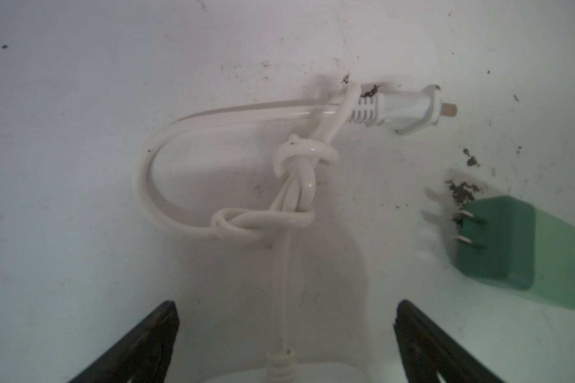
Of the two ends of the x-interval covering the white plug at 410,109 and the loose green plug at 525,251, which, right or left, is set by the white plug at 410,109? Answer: left
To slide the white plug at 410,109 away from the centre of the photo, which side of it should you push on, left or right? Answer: left
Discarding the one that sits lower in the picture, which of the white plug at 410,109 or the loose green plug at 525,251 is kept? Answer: the white plug
